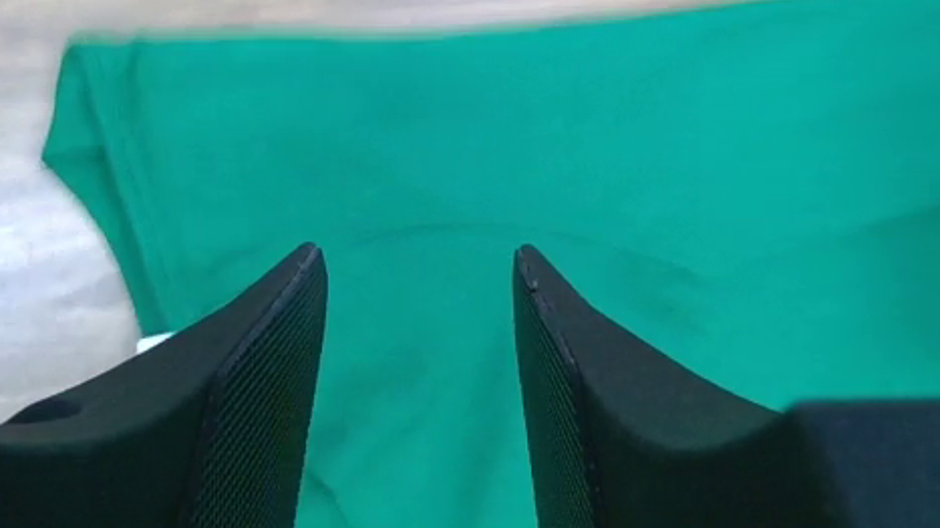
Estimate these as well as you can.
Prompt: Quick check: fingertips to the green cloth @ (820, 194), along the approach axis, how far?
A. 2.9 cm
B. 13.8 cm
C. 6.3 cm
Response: B

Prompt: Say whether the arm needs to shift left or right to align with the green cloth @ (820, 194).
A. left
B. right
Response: B

